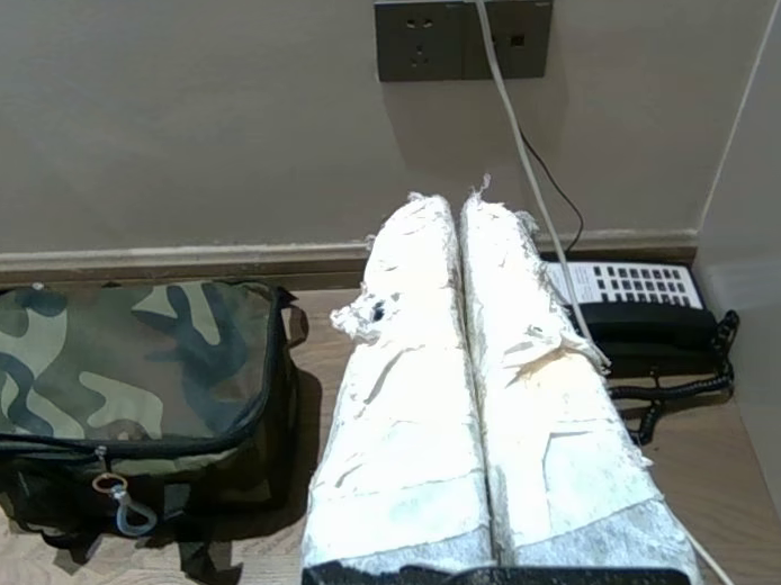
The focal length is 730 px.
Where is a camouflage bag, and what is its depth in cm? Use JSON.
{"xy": [113, 369], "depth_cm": 71.4}
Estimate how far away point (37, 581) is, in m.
0.746
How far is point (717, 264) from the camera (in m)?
0.894
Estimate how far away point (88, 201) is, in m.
0.904
